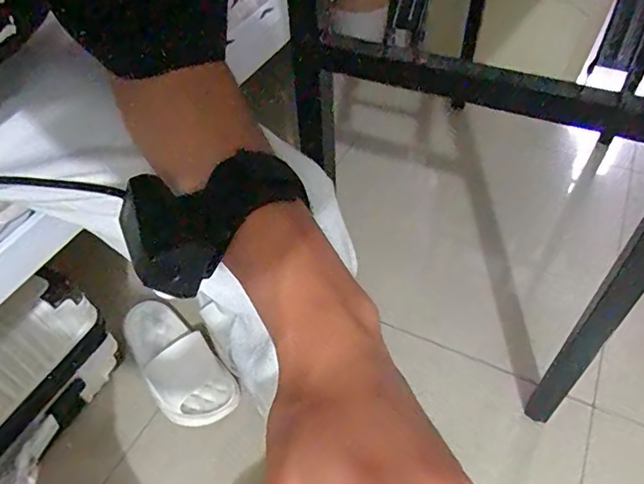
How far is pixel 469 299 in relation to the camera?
34.17 inches

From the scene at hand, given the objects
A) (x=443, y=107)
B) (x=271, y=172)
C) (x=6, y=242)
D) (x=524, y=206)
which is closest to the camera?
(x=271, y=172)

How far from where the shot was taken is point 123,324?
836 mm

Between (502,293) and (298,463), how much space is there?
0.75 m

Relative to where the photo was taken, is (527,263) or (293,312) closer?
(293,312)

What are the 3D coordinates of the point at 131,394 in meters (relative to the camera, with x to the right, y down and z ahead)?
(-0.303, 0.242, 0.791)

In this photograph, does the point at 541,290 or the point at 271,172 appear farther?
the point at 541,290

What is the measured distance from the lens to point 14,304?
0.63m

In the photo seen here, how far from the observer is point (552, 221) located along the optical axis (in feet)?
4.63

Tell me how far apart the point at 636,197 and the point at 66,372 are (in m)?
1.18

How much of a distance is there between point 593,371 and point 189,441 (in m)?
0.62

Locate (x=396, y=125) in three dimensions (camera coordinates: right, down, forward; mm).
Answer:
(187, -291, 1247)

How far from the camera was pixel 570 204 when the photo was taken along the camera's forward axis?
132.5cm

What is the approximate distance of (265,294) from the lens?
0.24m

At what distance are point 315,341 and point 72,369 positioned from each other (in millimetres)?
645

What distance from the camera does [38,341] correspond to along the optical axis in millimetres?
652

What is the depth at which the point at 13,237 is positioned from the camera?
0.49 meters

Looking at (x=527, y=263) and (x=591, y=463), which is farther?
(x=527, y=263)

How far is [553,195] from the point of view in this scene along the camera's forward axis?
132.4cm

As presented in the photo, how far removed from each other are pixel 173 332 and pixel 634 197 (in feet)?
3.37

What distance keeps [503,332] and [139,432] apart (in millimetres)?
604

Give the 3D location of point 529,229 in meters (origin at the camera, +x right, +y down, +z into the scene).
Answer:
(0.622, -0.037, 1.492)

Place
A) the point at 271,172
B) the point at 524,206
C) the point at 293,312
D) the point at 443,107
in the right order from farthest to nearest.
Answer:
the point at 524,206 → the point at 443,107 → the point at 271,172 → the point at 293,312
